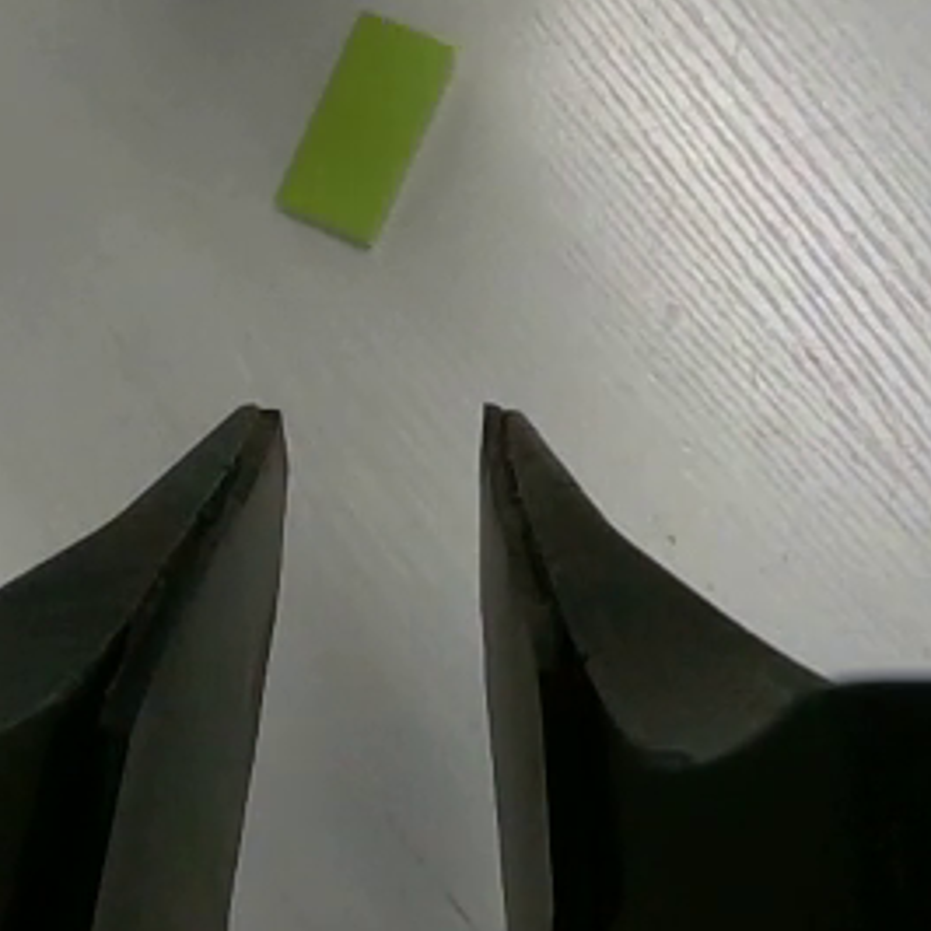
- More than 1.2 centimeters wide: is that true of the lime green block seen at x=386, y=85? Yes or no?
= yes
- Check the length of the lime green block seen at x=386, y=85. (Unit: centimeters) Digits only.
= 5.0
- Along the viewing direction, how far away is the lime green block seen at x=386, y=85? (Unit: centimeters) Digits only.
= 32.2
